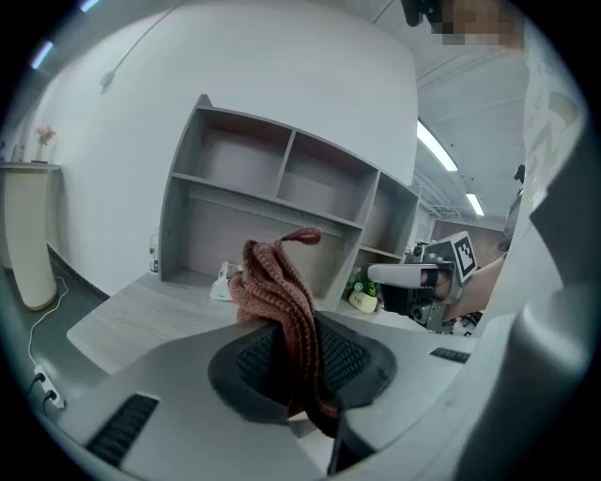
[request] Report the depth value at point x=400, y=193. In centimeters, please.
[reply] 53.1 centimeters
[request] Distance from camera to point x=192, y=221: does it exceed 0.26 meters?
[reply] Yes
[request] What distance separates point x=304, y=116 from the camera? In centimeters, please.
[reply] 45.2 centimeters
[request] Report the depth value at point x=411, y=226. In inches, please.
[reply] 20.2 inches
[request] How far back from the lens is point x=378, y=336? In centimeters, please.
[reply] 6.1 centimeters
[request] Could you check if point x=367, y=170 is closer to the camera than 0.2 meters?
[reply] No
